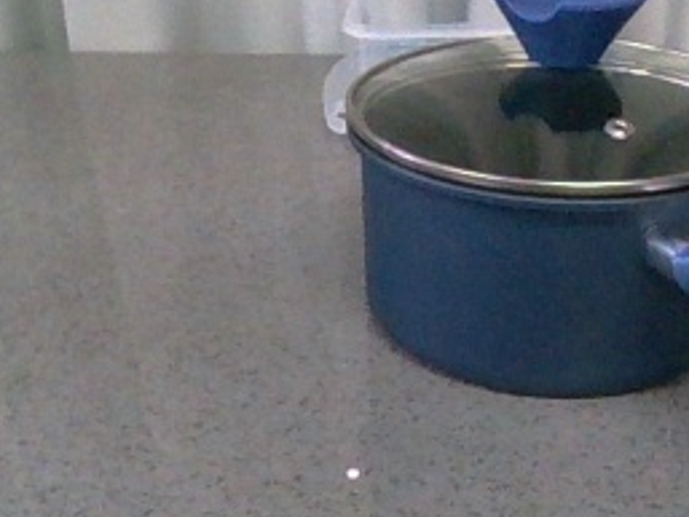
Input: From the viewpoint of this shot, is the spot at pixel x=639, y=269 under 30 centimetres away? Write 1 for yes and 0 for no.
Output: 0
